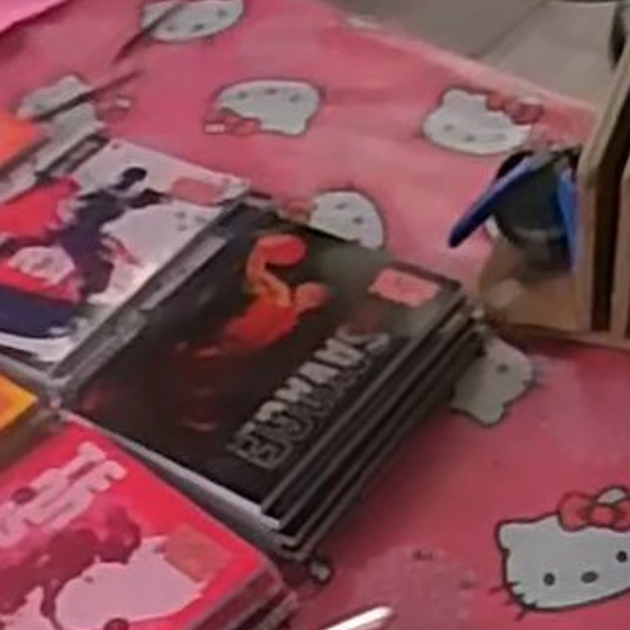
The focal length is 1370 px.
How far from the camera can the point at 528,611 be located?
0.66 meters

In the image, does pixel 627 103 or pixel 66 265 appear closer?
pixel 627 103

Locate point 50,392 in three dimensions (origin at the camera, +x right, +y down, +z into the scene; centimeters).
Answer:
(-14.4, 4.3, 76.0)

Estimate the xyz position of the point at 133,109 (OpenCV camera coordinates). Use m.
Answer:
(-0.129, -0.146, 1.019)

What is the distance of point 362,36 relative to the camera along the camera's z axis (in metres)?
1.05

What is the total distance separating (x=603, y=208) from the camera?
2.392ft

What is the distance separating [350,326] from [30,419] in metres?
0.18

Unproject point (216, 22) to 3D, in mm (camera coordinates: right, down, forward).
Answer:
(-75, -224, 1099)

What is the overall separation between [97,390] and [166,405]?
42mm

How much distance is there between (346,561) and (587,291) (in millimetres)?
211

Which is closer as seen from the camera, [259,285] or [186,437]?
[186,437]

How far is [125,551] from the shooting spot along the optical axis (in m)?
0.67

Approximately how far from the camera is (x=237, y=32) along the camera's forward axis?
1076 millimetres

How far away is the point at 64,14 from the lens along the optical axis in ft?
3.60

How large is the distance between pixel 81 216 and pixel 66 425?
182 millimetres

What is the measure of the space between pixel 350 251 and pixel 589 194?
0.528ft

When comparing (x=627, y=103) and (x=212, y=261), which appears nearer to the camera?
(x=627, y=103)

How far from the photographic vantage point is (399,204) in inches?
35.99

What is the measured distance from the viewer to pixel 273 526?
0.69 meters

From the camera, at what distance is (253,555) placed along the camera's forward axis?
66.4 cm

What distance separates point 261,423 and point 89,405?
0.10m
